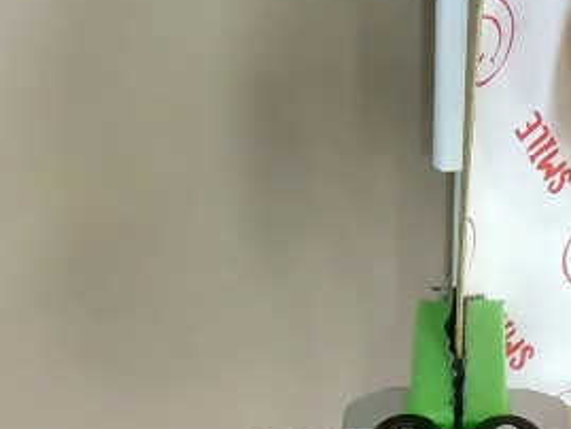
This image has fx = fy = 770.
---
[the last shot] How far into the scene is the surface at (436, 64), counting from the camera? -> About 391 millimeters from the camera.
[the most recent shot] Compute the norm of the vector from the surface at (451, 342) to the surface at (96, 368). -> Estimated: 307 millimeters.
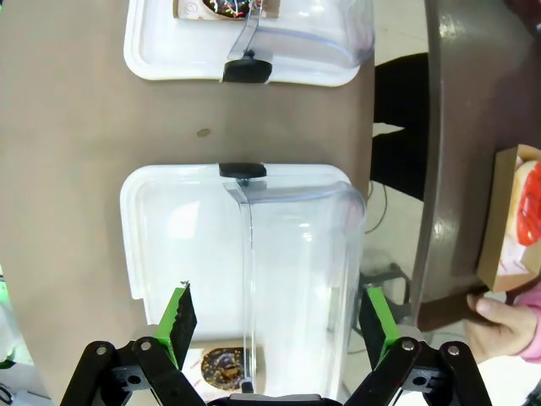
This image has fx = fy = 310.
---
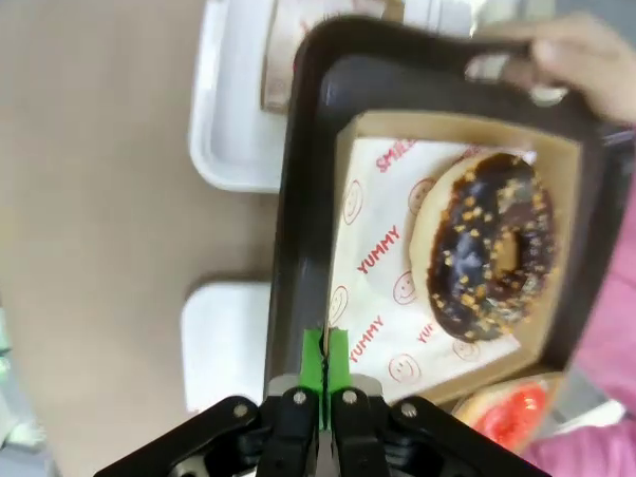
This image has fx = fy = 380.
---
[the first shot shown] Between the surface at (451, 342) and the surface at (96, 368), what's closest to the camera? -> Pretty sure it's the surface at (451, 342).
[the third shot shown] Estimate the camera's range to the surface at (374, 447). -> It's 81 millimeters away.
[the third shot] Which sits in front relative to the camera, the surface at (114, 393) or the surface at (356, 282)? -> It looks like the surface at (356, 282) is nearer.
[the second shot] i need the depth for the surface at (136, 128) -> Roughly 361 millimeters.
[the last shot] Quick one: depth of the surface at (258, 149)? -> It's about 381 millimeters away.
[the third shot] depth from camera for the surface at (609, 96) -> Looks like 178 millimeters.
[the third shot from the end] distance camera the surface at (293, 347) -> Roughly 415 millimeters from the viewpoint.
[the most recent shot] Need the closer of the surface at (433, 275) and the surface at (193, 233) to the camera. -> The surface at (433, 275) is closest.
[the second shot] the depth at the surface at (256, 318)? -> About 451 millimeters.
